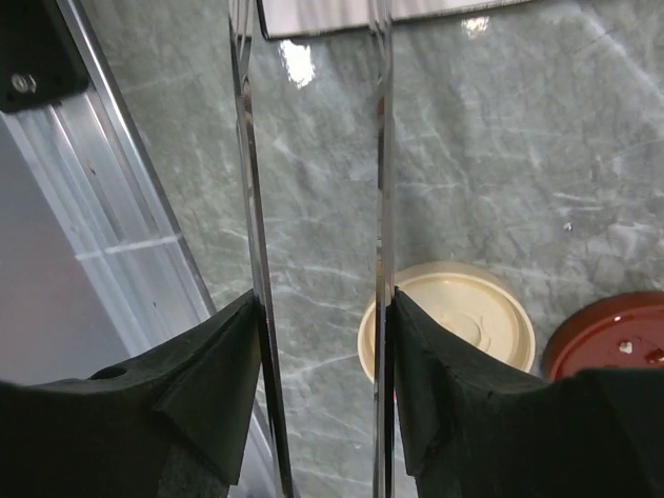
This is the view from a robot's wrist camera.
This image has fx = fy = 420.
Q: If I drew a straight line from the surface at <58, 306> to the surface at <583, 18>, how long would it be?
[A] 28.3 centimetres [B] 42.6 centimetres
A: [B] 42.6 centimetres
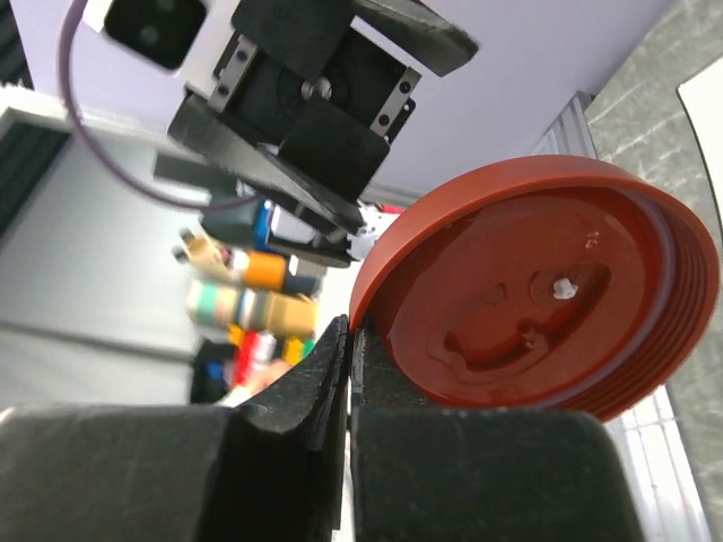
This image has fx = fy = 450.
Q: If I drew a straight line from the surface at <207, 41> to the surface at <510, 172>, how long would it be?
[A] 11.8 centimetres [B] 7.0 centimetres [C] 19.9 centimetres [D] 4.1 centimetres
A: [C] 19.9 centimetres
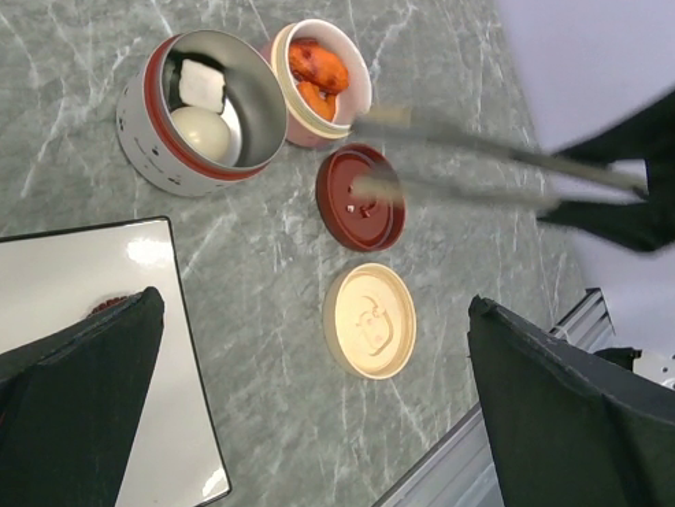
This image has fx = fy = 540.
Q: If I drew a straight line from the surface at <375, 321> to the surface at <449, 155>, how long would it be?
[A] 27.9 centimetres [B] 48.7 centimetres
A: [A] 27.9 centimetres
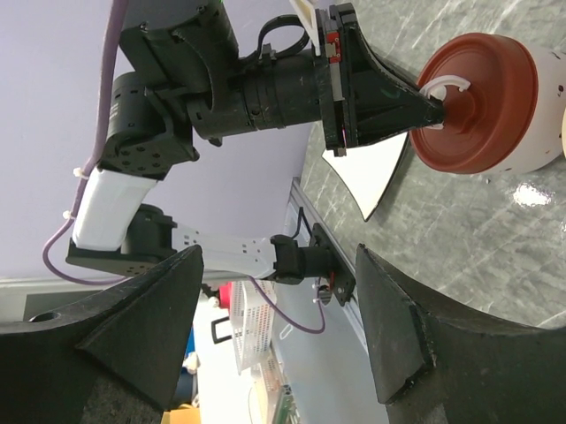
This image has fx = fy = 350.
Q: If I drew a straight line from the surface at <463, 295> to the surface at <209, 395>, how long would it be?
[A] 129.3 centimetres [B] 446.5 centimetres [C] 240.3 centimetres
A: [C] 240.3 centimetres
